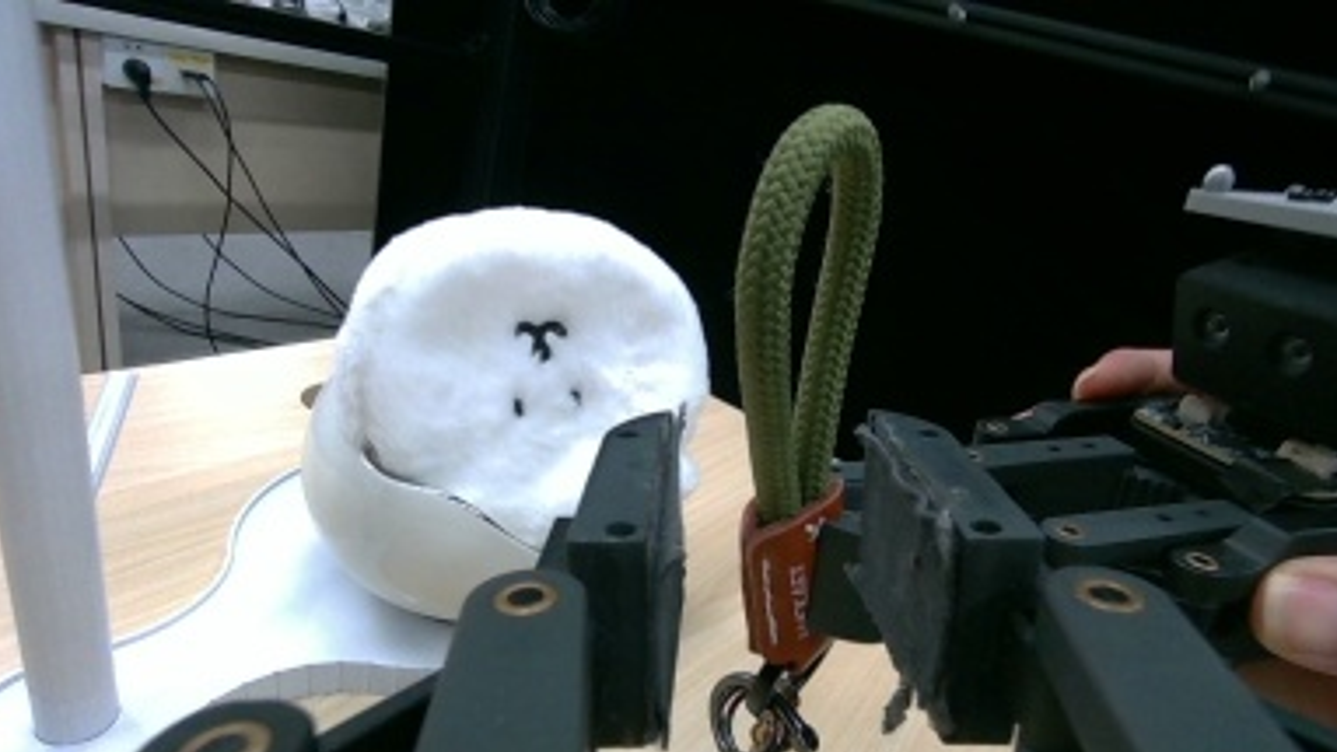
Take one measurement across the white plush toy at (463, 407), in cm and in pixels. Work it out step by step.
Actual size: about 16.5 cm
Edges: (307, 491), (683, 289)
Size in pixels = sqrt((683 - 307)^2 + (491 - 289)^2) = 427 px
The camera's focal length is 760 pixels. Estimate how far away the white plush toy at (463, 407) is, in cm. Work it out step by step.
Depth = focal length * actual size / size in pixels = 760 * 16.5 / 427 = 29.4 cm
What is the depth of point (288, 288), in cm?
168.2
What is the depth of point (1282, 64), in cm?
84.1
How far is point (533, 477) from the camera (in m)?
0.29
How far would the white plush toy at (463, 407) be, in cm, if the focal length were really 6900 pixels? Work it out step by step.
Depth = focal length * actual size / size in pixels = 6900 * 16.5 / 427 = 266.6 cm
